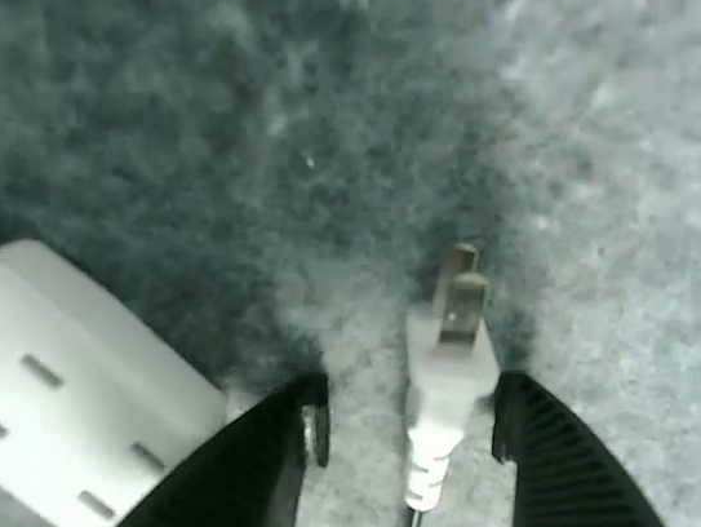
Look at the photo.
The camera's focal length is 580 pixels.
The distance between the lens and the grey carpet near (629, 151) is 3.8 in.
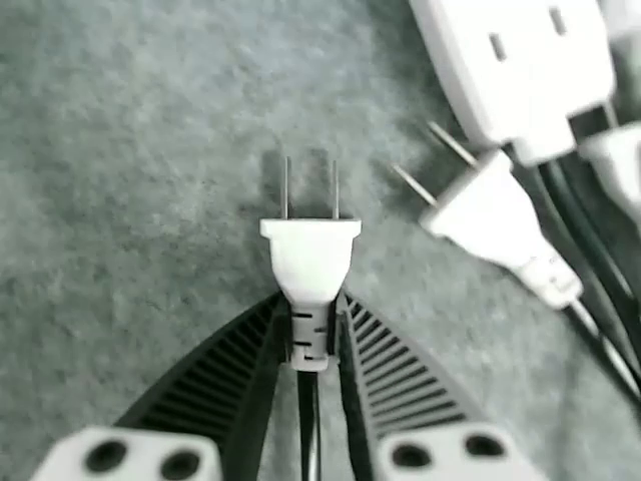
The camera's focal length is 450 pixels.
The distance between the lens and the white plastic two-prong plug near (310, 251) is 3.7 in.
